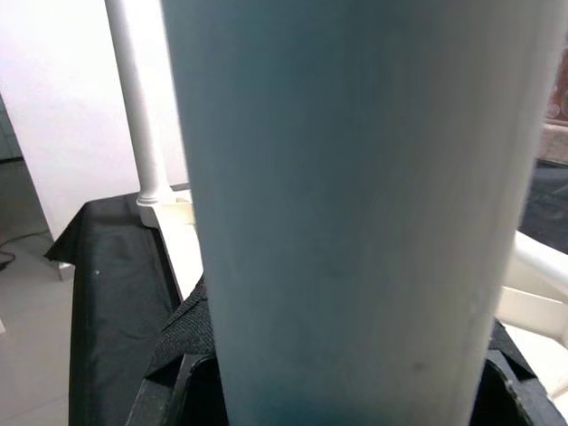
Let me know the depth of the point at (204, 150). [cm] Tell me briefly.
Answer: From where the picture was taken, the point at (204, 150) is about 5.1 centimeters away.
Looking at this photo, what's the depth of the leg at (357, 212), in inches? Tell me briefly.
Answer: The distance from the camera to the leg at (357, 212) is 1.9 inches.
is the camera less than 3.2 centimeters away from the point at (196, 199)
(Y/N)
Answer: N
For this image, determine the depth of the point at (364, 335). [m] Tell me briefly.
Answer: The point at (364, 335) appears at a camera distance of 0.055 meters.
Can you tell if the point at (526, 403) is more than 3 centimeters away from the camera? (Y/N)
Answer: Y
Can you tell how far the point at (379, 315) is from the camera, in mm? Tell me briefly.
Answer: The z-distance from the camera to the point at (379, 315) is 54 millimeters.
